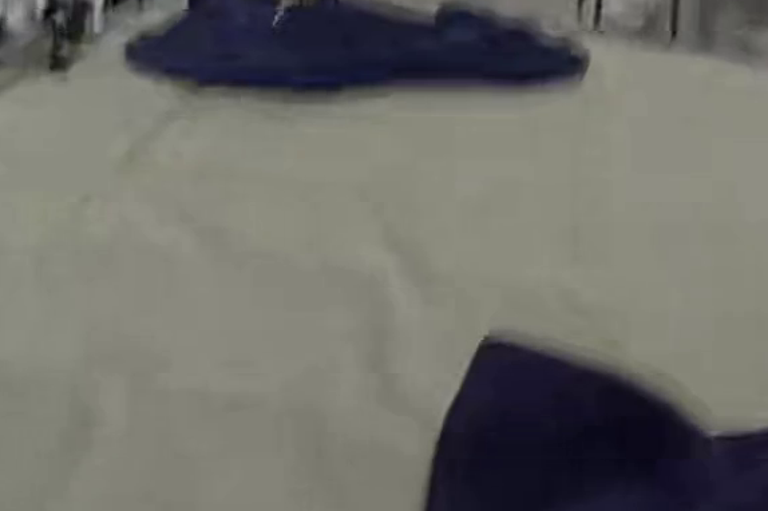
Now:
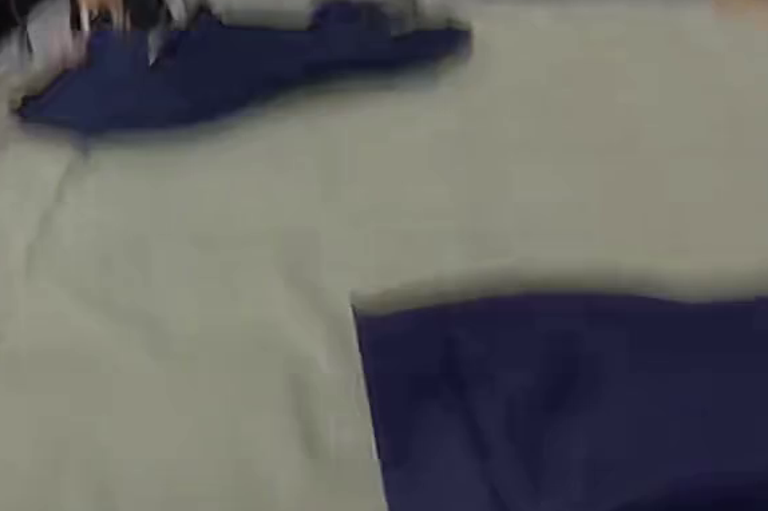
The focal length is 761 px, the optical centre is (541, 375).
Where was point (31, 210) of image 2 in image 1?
[129, 132]
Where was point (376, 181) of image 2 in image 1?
[478, 164]
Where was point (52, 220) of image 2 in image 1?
[149, 143]
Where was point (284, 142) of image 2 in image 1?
[391, 118]
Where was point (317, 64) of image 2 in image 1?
[433, 63]
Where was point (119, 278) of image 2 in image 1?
[207, 202]
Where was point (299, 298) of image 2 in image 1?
[386, 248]
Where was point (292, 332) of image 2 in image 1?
[375, 274]
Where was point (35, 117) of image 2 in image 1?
[146, 59]
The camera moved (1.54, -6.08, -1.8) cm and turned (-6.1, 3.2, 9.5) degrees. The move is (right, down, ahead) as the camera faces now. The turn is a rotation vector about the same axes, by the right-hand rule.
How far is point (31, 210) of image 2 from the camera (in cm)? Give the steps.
In image 1: (129, 132)
Lens distortion: too large to triangulate
Estimated depth ≈ 53.7 cm
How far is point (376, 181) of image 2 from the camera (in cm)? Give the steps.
In image 1: (478, 164)
Lens distortion: too large to triangulate
Estimated depth ≈ 57.4 cm
